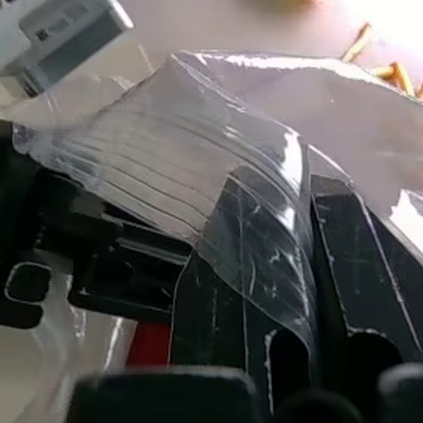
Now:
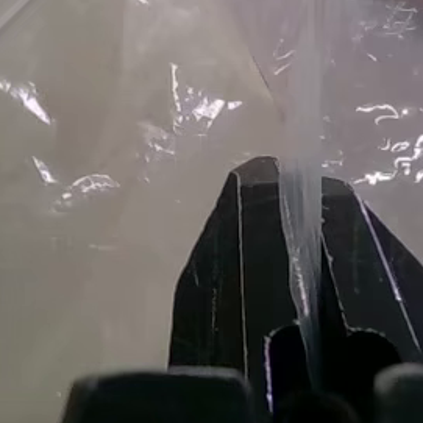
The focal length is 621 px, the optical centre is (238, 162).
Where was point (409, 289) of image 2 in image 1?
on the gripper
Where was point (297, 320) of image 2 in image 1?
on the gripper
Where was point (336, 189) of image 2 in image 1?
on the gripper
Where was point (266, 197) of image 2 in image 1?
on the gripper
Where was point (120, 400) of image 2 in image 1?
on the gripper
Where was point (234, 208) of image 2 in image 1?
on the gripper
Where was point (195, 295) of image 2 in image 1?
on the gripper
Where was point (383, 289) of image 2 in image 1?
on the gripper
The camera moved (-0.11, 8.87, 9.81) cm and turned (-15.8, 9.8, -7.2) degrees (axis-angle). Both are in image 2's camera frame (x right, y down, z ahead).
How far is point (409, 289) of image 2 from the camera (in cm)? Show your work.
In image 1: it moves with the camera, so can't triangulate
Depth ≈ 6.9 cm
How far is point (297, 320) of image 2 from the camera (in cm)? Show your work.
In image 1: it moves with the camera, so can't triangulate
Depth ≈ 6.5 cm
